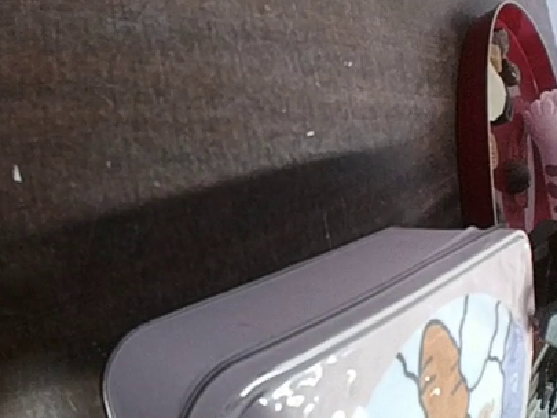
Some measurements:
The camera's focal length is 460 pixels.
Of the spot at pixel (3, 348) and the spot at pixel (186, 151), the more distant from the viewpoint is the spot at pixel (186, 151).
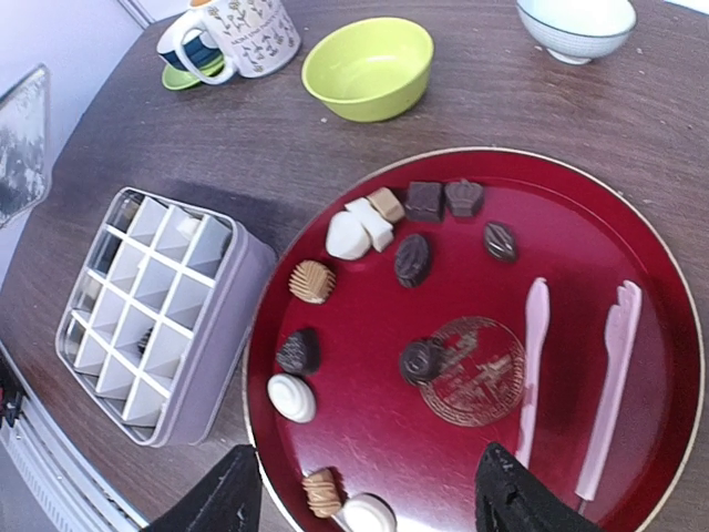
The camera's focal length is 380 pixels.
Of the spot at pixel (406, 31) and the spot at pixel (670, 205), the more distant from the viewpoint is the spot at pixel (406, 31).
